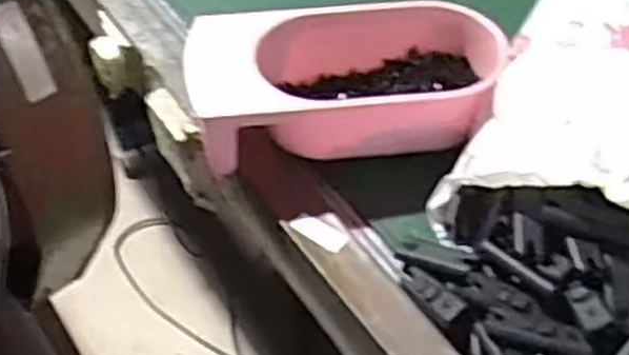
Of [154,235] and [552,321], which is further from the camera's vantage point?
[154,235]

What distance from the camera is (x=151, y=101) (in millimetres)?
903

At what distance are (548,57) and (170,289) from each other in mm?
1184

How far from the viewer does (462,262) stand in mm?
706

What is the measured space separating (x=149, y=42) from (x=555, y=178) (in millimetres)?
516

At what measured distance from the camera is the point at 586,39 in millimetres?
761

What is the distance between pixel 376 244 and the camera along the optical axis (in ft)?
2.50

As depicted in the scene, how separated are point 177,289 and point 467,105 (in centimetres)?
110.5

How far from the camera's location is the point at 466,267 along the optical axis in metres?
0.70

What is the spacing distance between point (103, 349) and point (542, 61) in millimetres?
1131

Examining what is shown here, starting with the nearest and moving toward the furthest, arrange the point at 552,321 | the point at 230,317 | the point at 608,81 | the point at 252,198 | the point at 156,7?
the point at 552,321
the point at 608,81
the point at 252,198
the point at 156,7
the point at 230,317

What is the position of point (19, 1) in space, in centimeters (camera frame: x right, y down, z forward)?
(-20.8, -12.4, 58.6)

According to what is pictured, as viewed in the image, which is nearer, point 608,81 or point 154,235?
point 608,81

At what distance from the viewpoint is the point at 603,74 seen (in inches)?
28.74

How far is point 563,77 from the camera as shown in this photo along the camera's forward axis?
0.74m

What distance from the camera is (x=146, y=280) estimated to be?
1.79 metres

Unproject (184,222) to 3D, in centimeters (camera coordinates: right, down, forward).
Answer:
(-27.6, 9.6, 177.5)

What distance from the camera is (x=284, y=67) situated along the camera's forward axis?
0.88 meters

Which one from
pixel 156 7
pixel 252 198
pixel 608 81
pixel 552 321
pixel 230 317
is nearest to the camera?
pixel 552 321

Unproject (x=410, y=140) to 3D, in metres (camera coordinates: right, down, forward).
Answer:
(0.093, -0.036, 0.806)

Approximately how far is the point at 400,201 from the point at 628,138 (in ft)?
0.77

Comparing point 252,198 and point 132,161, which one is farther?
point 132,161

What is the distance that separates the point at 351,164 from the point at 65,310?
976mm
